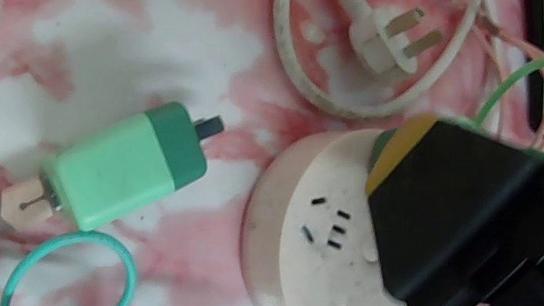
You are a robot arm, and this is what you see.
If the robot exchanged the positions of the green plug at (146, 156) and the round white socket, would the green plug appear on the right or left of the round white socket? right
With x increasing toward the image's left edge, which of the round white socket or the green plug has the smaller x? the round white socket
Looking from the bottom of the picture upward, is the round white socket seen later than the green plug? no
